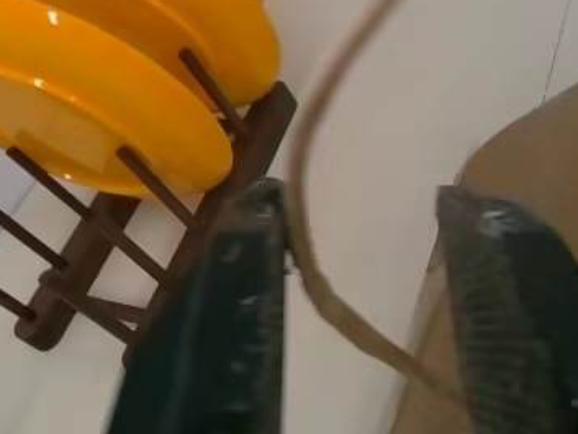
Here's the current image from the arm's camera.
Would you say the point at (162, 117) is behind the point at (126, 212), depth-wise, from the camera's view?
A) No
B) Yes
-> A
How far away from the viewer does the point at (228, 357) sit?
A) 6.7 cm
B) 1.4 cm
C) 4.0 cm
D) 2.4 cm
-> A
How much distance separates the camera from the point at (549, 25)?
A) 78.1 cm
B) 18.4 cm
C) 37.9 cm
D) 8.9 cm
-> C
Do you think the point at (246, 343) or the point at (63, 72) is closer to the camera?
A) the point at (63, 72)
B) the point at (246, 343)
-> B
What is the true 3D distance from the point at (241, 41) to the point at (162, 117)?
A) 24.2 cm
B) 13.7 cm
C) 42.8 cm
D) 7.7 cm
-> D
Measure the point at (126, 212) to the point at (63, 72), straight line.
A) 32.3 cm
B) 17.4 cm
-> B
Distance of the point at (241, 41) from the lens?
A) 13.2 cm
B) 21.7 cm
C) 35.6 cm
D) 58.4 cm
-> C
